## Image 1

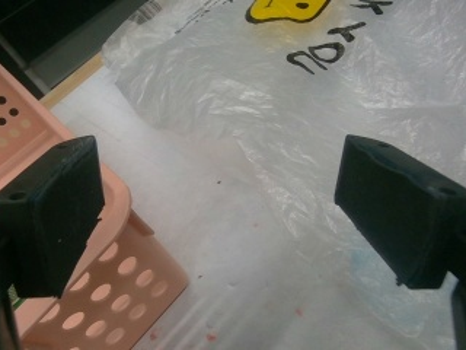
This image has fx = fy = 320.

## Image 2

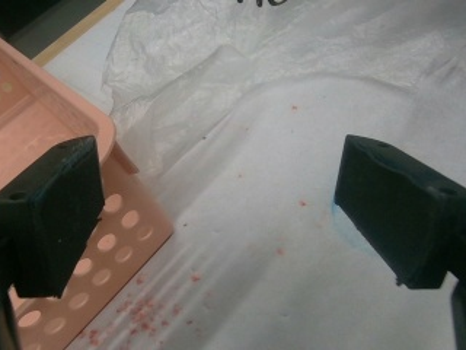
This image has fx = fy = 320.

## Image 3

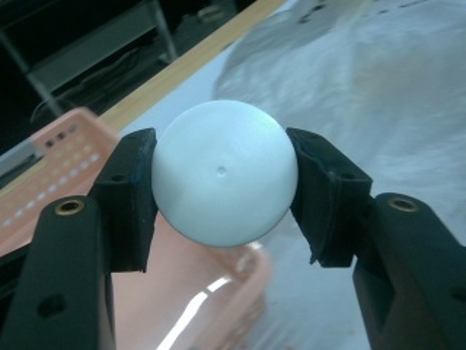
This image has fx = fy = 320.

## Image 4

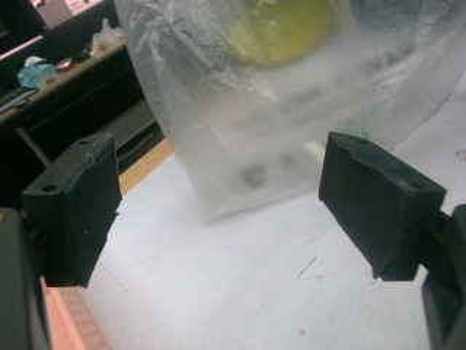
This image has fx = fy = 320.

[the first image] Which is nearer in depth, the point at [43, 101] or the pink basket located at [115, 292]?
the pink basket located at [115, 292]

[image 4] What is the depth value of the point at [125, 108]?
1711 mm

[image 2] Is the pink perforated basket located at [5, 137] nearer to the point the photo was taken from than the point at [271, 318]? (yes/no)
no

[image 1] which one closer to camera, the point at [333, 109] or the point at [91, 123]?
the point at [333, 109]

